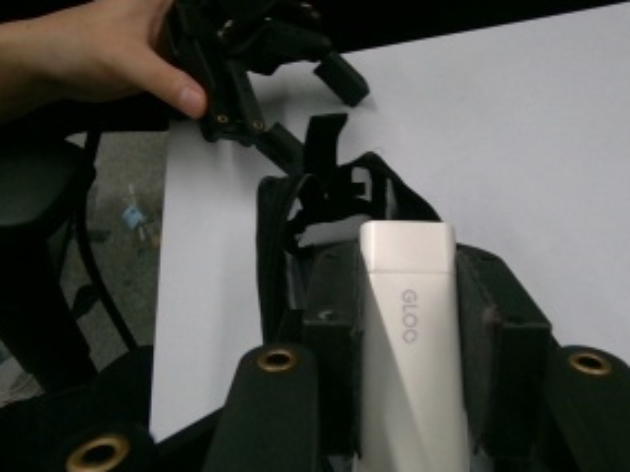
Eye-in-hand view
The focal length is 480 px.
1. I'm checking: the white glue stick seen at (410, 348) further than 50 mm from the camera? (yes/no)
yes
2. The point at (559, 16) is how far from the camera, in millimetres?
425 mm
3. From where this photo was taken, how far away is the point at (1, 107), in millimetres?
357 mm
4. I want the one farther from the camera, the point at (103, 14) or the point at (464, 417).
the point at (103, 14)
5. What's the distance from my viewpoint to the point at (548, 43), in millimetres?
397 mm
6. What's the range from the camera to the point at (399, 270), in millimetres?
97 mm
